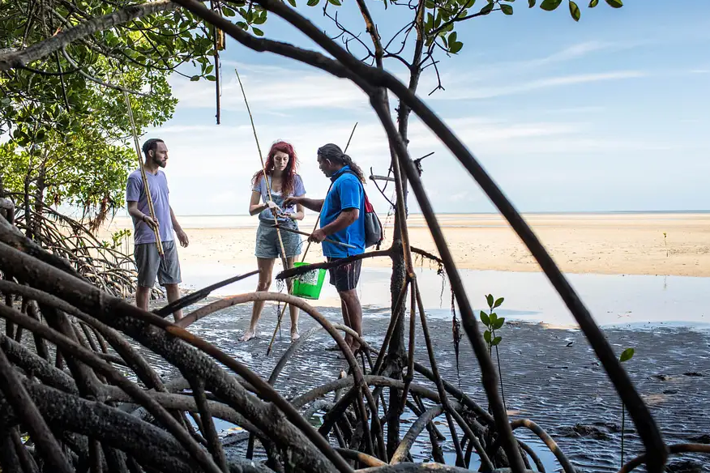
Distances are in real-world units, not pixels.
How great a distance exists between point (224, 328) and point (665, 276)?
10.3 metres

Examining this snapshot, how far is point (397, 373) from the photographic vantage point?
207 centimetres

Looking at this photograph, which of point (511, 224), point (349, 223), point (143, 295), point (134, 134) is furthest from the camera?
point (143, 295)

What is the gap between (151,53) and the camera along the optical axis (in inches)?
139

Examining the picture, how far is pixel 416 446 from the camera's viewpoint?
3317 millimetres

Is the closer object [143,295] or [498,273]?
[143,295]

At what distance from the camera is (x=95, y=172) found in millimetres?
9490

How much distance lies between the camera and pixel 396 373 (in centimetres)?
207

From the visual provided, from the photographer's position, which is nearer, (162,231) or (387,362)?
(387,362)

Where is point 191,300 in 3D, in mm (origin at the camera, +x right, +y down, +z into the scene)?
(-357, 141, 1408)

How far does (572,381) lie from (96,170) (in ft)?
24.5

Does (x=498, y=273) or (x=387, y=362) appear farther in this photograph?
(x=498, y=273)

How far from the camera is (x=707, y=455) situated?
3.12m

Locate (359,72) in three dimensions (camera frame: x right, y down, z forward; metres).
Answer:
(0.00, -0.17, 0.67)

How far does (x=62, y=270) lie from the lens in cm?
114

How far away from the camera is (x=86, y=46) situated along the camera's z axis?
10.6 feet

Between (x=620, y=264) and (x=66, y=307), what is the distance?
1641 centimetres

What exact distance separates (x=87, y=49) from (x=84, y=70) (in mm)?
525

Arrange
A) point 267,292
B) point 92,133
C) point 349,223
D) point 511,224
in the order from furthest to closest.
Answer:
1. point 92,133
2. point 349,223
3. point 267,292
4. point 511,224

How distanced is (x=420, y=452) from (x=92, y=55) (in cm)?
261

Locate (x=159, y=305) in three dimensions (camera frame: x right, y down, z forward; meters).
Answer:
(-2.73, 0.97, 9.00)

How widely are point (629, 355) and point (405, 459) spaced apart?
2.84 feet

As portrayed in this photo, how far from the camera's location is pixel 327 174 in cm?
513
